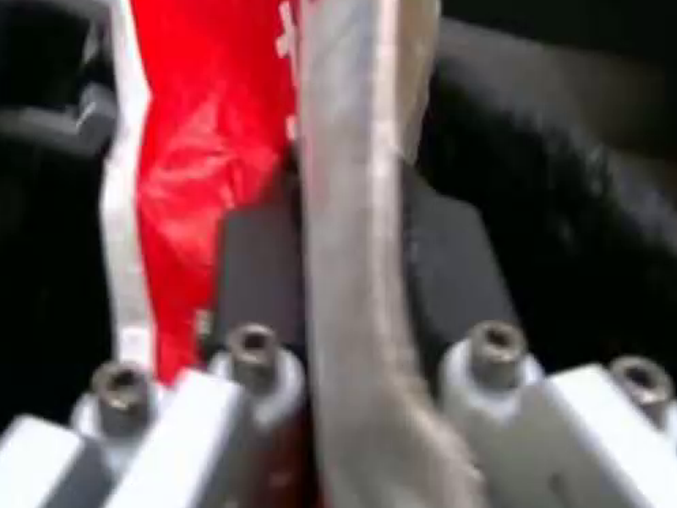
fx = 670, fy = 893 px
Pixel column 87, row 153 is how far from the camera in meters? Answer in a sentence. That's 0.210 meters.
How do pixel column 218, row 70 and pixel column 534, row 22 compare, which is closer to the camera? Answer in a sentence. Pixel column 218, row 70 is closest.
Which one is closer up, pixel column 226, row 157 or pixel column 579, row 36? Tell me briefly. Looks like pixel column 226, row 157.
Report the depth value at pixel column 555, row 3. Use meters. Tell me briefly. Looks like 0.877 meters.
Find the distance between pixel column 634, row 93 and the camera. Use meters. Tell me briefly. Approximately 1.153 meters.
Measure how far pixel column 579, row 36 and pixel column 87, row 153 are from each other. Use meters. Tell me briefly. About 0.846 meters apart.
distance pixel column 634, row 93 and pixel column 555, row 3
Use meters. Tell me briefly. Roughly 0.352 meters.
